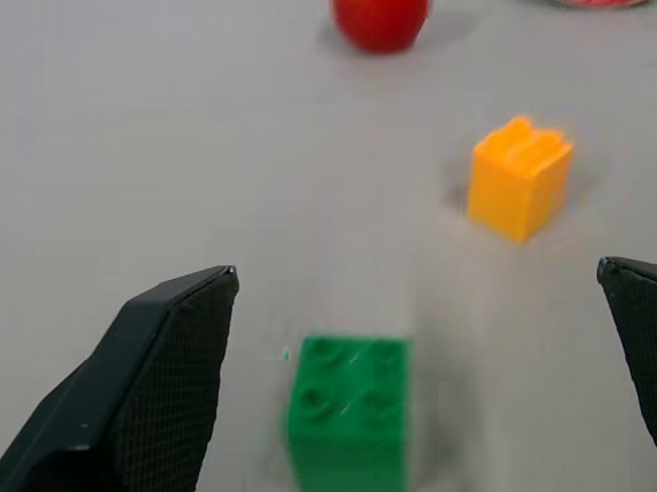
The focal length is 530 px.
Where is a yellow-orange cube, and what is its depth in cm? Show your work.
Pixel: (521, 163)
Endpoints: (495, 229), (539, 129)
Apparent size = sqrt((539 - 495)^2 + (229 - 129)^2) = 109 px
Physical size: about 4.9 cm
Distance = focal length * physical size / apparent size = 530 * 4.9 / 109 = 23.8 cm
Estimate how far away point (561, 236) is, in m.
0.250
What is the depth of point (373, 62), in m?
0.396
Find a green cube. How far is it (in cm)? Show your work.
Pixel: (349, 410)
Endpoints: (287, 416), (407, 418)
Apparent size = sqrt((407 - 287)^2 + (418 - 416)^2) = 120 px
Physical size: about 3.2 cm
Distance = focal length * physical size / apparent size = 530 * 3.2 / 120 = 14.1 cm
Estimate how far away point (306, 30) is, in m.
0.442
